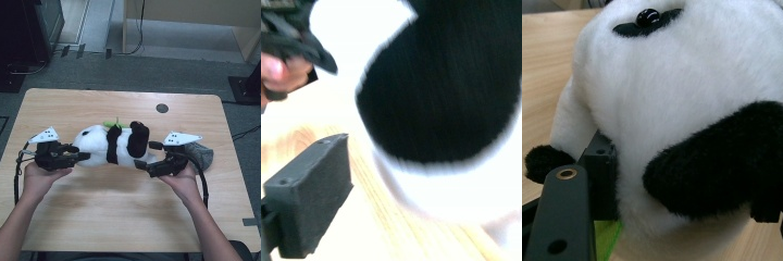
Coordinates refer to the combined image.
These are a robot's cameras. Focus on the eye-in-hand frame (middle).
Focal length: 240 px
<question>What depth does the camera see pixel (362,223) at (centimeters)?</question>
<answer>23.4 cm</answer>
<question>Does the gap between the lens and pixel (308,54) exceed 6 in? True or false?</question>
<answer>true</answer>
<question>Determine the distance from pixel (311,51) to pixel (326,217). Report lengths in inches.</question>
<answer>5.7 in</answer>
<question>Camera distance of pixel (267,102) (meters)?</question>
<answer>0.311 m</answer>
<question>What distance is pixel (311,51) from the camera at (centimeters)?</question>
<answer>19.2 cm</answer>
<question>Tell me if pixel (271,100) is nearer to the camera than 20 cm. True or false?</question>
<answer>false</answer>
